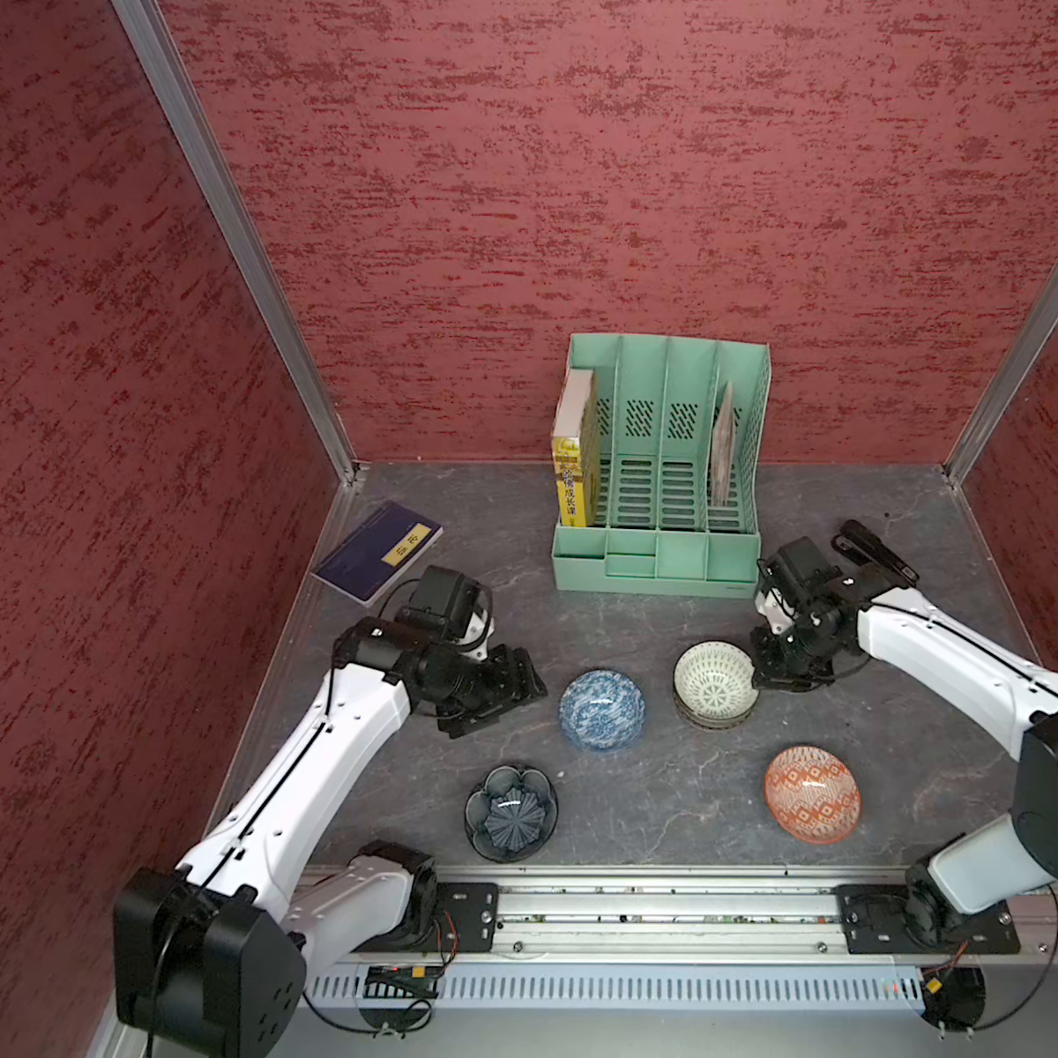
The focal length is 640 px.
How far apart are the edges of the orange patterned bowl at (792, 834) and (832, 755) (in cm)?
11.2
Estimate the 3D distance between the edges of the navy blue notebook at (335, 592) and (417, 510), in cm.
19.8
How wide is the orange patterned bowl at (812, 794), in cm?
12.1
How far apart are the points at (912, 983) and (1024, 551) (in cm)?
68.6
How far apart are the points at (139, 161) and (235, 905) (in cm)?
80.5
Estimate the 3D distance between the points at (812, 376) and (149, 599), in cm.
101.8
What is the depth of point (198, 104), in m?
0.790
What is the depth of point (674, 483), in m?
1.207
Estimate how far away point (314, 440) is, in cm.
116.8
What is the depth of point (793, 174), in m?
0.851
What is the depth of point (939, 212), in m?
0.894
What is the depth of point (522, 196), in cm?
87.7
